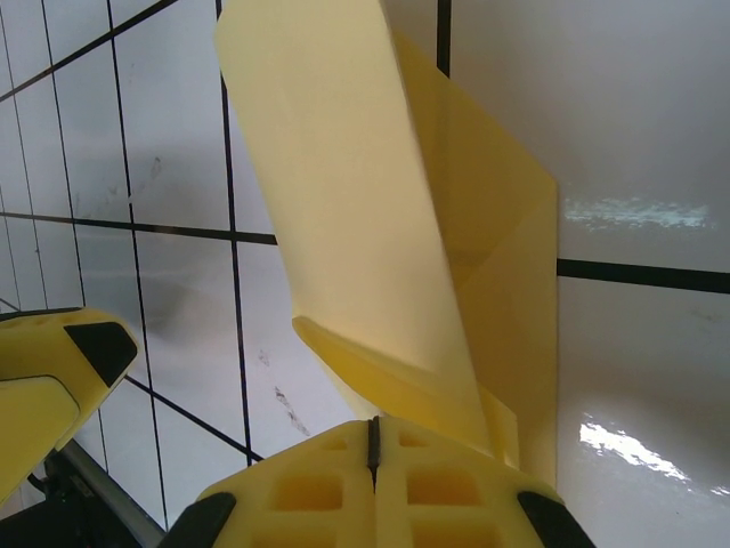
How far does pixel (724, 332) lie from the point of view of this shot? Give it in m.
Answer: It's about 0.086m away.
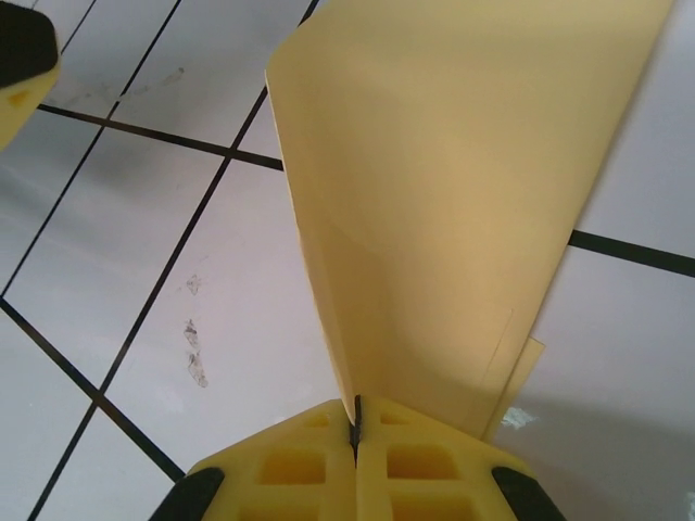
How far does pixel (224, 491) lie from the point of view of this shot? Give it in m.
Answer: It's about 0.058m away.
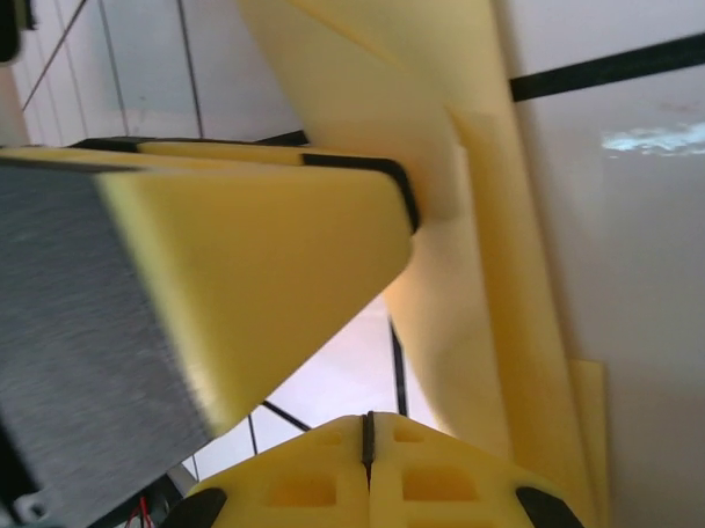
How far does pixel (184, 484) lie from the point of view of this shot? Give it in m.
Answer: It's about 0.327m away.
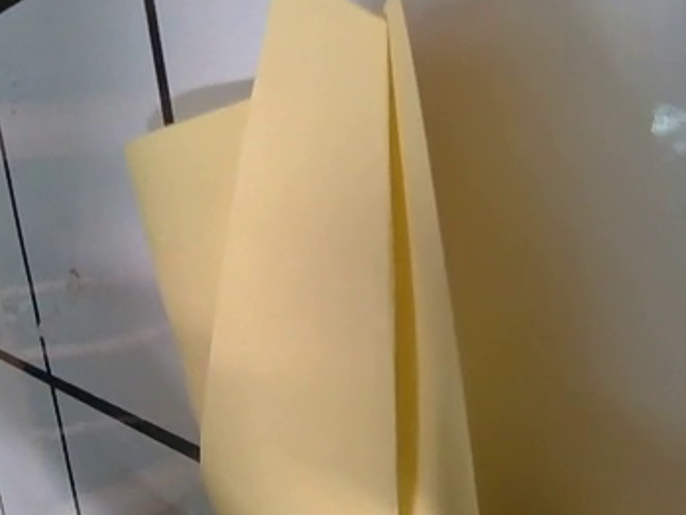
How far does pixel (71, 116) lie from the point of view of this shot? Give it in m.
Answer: It's about 0.176m away.
